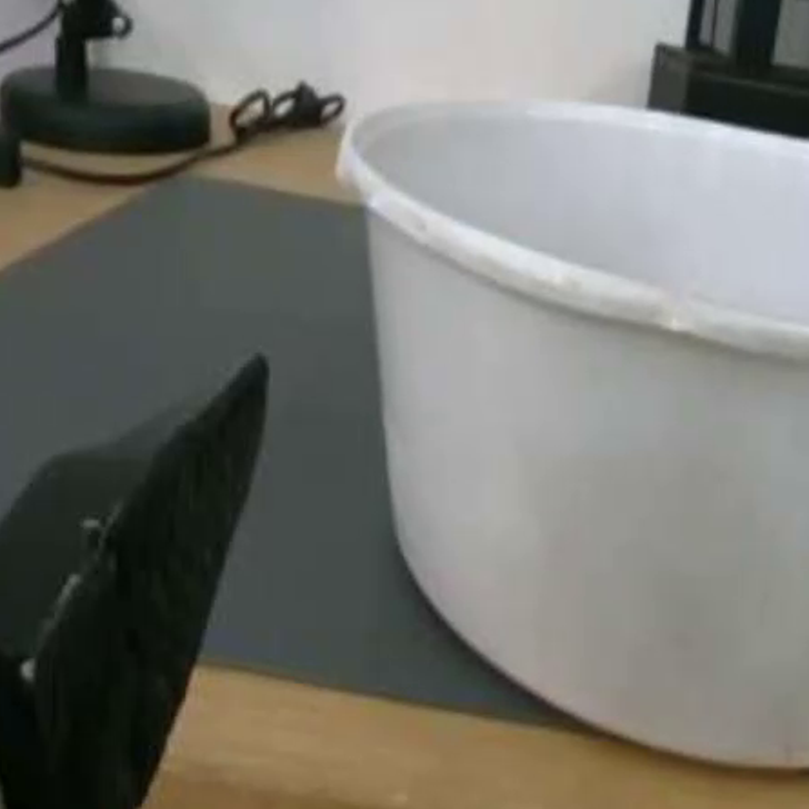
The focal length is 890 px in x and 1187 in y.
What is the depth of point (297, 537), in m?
0.284
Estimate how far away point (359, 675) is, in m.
0.242
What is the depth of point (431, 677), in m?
0.247
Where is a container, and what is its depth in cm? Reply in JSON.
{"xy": [677, 340], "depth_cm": 17.9}
